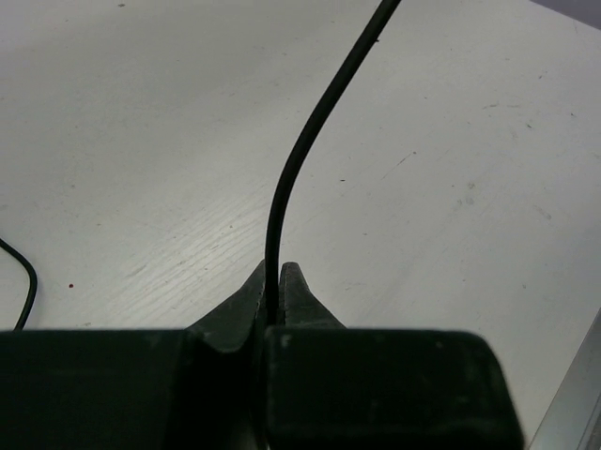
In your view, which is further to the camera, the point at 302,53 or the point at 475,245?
the point at 302,53

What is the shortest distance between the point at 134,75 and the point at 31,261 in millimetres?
181

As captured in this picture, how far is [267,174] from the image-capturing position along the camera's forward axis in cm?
26.2

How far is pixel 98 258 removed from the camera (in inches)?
8.54

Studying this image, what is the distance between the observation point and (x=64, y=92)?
11.59 inches

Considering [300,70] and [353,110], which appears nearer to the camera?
[353,110]

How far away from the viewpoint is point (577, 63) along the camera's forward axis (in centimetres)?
37.5

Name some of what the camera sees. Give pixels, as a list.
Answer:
- cord (300, 159)

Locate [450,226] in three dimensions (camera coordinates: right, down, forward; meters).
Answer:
(0.106, -0.002, 0.249)

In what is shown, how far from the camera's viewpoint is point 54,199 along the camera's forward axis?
0.24 meters

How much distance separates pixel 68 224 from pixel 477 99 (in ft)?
1.12

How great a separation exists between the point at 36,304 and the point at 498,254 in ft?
0.91

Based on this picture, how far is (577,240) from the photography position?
250 millimetres

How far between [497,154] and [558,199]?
5.5 cm

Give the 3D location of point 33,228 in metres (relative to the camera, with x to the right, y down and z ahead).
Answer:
(-0.160, 0.000, 0.224)

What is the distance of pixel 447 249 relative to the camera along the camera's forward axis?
23.8 centimetres

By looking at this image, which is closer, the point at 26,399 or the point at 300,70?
the point at 26,399

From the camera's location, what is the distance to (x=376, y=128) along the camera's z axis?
0.30 meters
